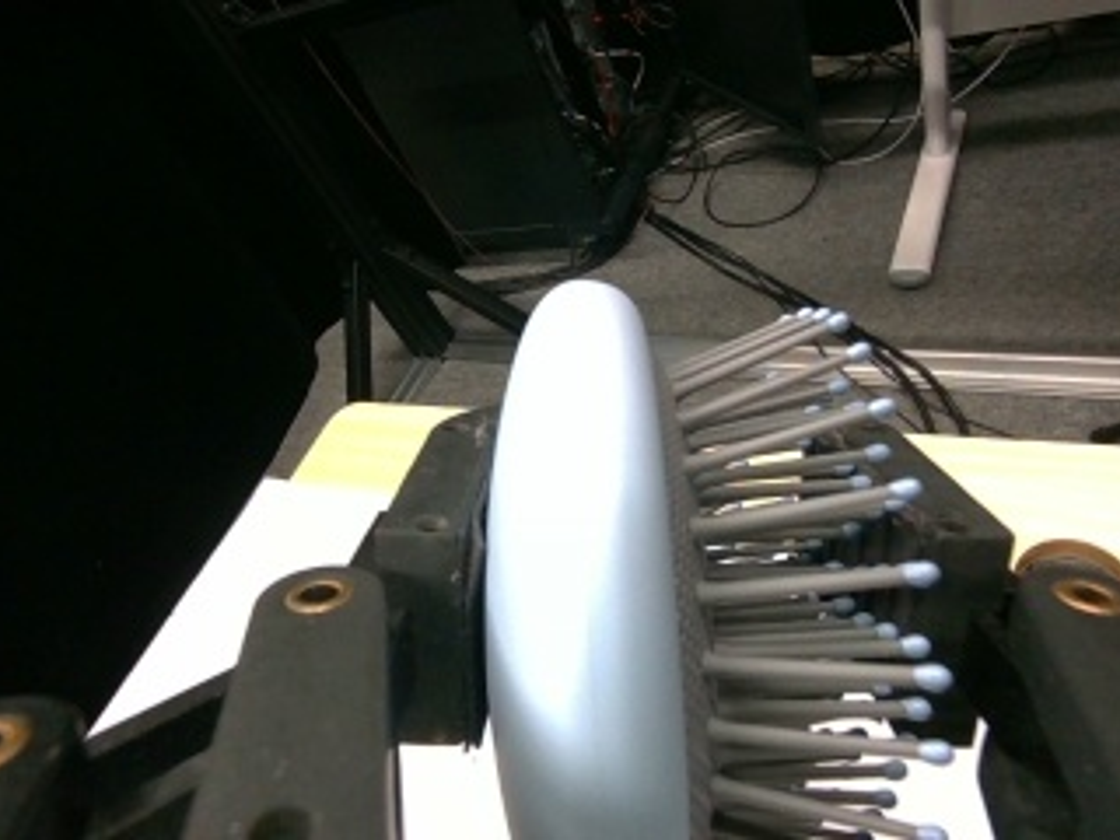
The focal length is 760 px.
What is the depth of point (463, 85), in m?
1.44
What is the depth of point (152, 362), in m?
1.26
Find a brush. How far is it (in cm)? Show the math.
Location: (712, 684)
Endpoints: (488, 560), (932, 560)
Span in pixels = 932 - 488 = 444 px
Actual span: about 4.5 cm
Depth = focal length * actual span / span in pixels = 760 * 4.5 / 444 = 7.7 cm
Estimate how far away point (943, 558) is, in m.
0.08
